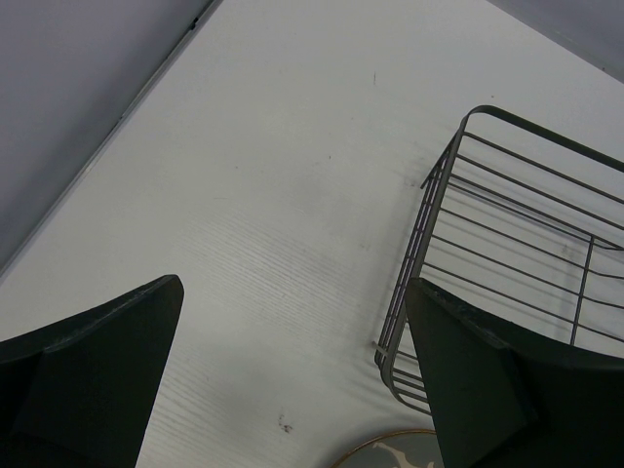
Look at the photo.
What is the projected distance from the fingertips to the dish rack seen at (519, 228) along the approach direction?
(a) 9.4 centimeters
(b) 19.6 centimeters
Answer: (b)
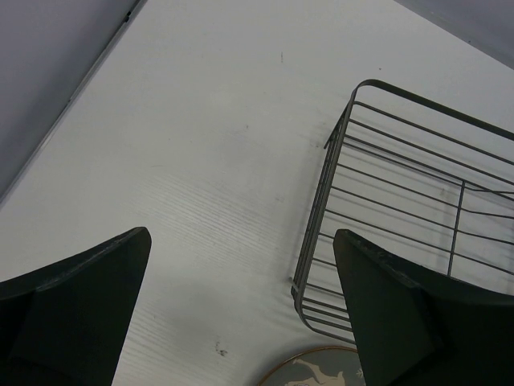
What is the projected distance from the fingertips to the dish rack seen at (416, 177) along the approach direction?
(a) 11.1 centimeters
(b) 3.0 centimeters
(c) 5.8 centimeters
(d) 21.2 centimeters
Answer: (d)
